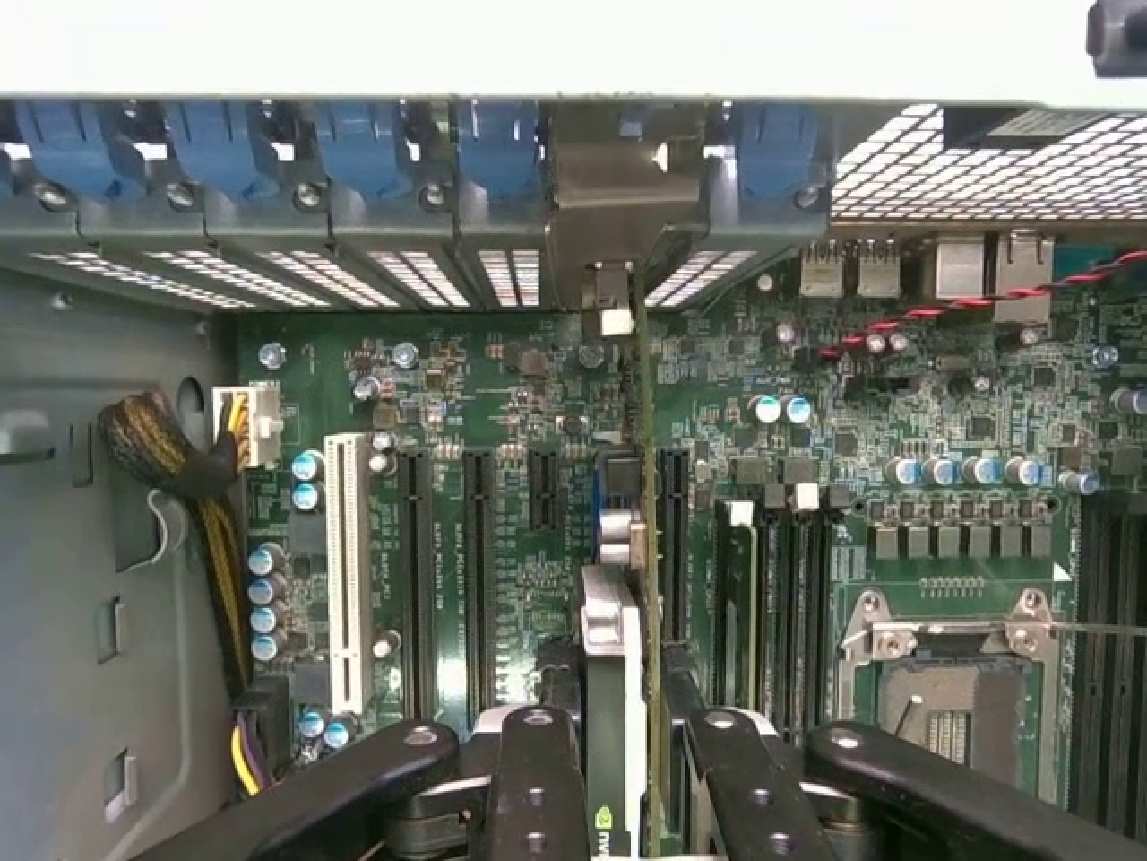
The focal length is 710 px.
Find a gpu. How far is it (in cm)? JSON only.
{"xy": [617, 671], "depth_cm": 12.9}
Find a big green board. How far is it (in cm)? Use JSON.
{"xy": [518, 361], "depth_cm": 22.4}
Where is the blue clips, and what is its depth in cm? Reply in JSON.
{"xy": [357, 144], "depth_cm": 10.0}
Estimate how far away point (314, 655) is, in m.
0.23
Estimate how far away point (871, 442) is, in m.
0.23
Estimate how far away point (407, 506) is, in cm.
21.6
